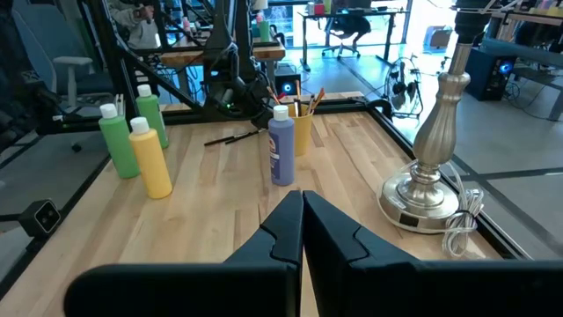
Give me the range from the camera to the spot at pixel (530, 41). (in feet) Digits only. 9.6
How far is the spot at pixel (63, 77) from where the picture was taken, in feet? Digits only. 6.7
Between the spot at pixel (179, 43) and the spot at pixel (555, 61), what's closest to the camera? spot at pixel (179, 43)
